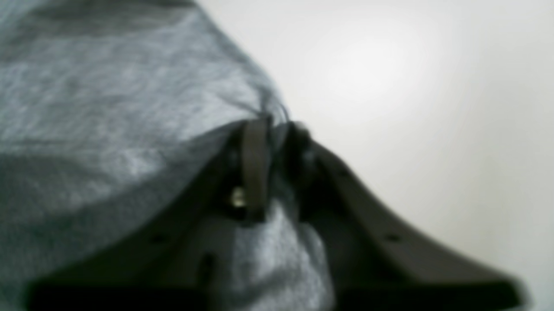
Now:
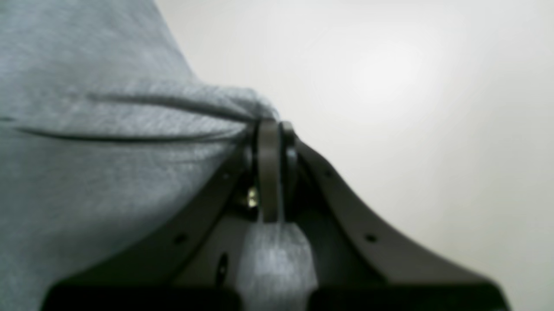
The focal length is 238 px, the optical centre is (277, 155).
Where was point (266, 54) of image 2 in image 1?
[364, 31]
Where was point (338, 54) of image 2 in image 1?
[454, 49]
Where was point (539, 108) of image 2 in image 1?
out of view
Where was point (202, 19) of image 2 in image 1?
out of view
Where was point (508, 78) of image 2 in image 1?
out of view
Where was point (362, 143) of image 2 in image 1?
[452, 170]
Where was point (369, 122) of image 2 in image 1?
[465, 145]
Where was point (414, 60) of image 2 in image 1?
[528, 71]
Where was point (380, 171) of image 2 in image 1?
[461, 204]
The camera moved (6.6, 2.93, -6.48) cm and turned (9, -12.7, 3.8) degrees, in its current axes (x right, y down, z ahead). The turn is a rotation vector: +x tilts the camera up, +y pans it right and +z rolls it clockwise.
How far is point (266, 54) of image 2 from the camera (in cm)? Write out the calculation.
Match in image 1: (364, 31)
Lens distortion: small
Corrected for the turn = (364, 31) rotated by (-9, 12.7, -3.8) degrees = (413, 58)
Parallax in x = 413 − 266 = 147 px
Pixels from centre = 413 − 277 = 136 px
Depth = (focal length × move right − pixels from centre × move ahead) ÷ parallax = (238 × 6.6 − 136 × (-6.48)) ÷ 147 = (1570.8 − (-881.28)) ÷ 147 = 2452.08 ÷ 147 = 16.7 cm
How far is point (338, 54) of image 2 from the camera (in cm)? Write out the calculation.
Match in image 1: (454, 49)
Lens distortion: small
Corrected for the turn = (454, 49) rotated by (-9, 12.7, -3.8) degrees = (528, 59)
Parallax in x = 528 − 338 = 190 px
Pixels from centre = 528 − 277 = 251 px
Depth = (focal length × move right − pixels from centre × move ahead) ÷ parallax = (238 × 6.6 − 251 × (-6.48)) ÷ 190 = (1570.8 − (-1626.48)) ÷ 190 = 3197.28 ÷ 190 = 16.8 cm
